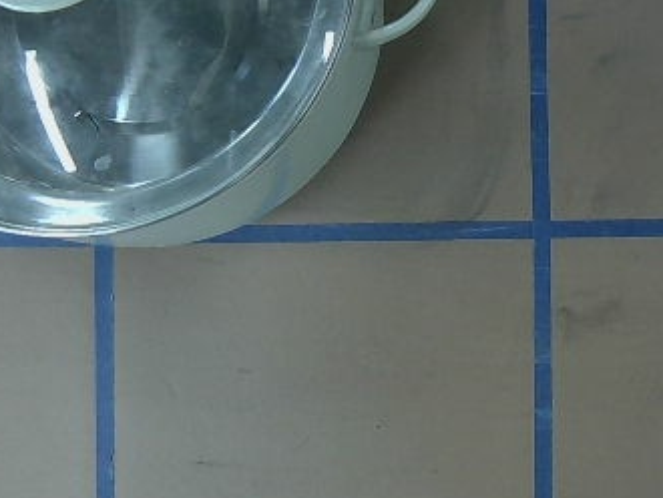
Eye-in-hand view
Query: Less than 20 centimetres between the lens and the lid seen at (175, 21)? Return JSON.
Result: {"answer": false}
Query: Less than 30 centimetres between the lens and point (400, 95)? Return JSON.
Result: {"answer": false}
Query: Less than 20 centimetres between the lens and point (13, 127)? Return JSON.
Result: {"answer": false}
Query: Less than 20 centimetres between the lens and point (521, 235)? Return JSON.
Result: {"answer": false}
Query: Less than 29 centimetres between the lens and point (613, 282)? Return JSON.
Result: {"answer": false}
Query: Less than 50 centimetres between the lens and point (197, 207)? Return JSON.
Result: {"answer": true}
